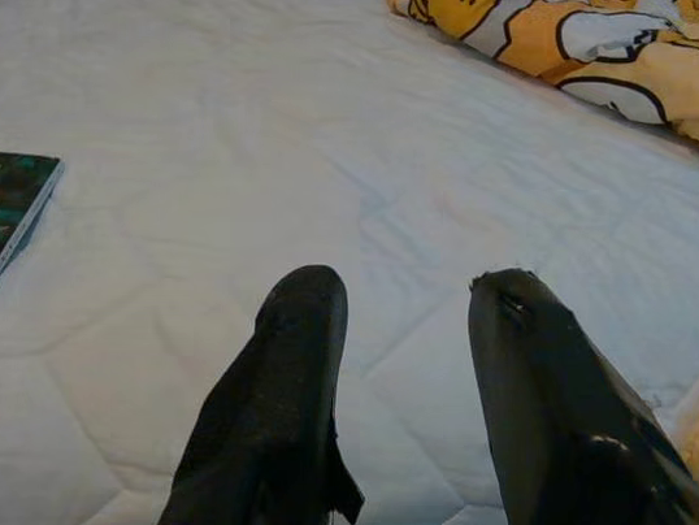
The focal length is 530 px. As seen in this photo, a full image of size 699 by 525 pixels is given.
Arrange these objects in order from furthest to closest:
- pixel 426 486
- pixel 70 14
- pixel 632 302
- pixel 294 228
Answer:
pixel 70 14
pixel 294 228
pixel 632 302
pixel 426 486

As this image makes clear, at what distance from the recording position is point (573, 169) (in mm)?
450

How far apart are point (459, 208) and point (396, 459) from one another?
202mm

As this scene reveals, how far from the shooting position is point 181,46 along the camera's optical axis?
65.1 cm

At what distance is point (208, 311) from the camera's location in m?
0.348

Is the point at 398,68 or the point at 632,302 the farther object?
the point at 398,68

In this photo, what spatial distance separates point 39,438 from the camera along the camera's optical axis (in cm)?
30.0

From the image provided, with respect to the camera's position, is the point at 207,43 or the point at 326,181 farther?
the point at 207,43

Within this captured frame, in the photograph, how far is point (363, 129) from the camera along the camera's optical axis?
50.4cm

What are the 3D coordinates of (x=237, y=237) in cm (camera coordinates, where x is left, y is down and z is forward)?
(8.4, -1.9, 39.6)

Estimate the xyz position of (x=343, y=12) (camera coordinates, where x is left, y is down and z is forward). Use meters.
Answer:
(0.008, -0.349, 0.729)

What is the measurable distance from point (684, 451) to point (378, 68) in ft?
1.551

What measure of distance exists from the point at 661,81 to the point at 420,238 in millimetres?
278

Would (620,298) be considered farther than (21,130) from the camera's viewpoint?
No

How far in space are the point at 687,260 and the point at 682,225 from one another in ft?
0.129

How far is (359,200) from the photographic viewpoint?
42.6cm

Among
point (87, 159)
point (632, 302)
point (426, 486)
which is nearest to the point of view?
point (426, 486)

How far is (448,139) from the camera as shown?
0.489 metres

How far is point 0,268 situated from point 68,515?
0.179m

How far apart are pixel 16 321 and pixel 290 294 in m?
0.328

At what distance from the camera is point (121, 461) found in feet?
0.975

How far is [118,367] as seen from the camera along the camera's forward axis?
1.058 feet

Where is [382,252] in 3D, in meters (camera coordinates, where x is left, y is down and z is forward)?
(-0.024, -0.007, 0.384)
